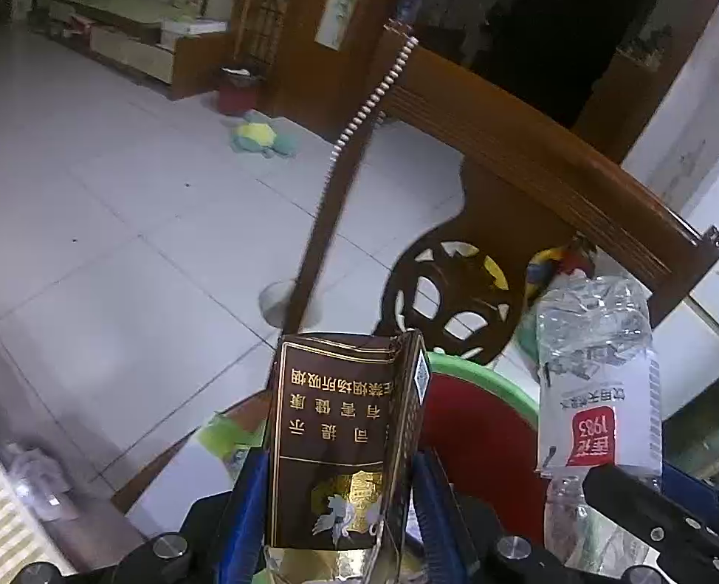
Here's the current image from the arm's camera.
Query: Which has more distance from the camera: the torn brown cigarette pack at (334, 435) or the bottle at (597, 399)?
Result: bottle
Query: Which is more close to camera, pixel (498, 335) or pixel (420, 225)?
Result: pixel (498, 335)
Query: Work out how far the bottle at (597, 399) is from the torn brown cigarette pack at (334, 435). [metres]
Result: 0.11
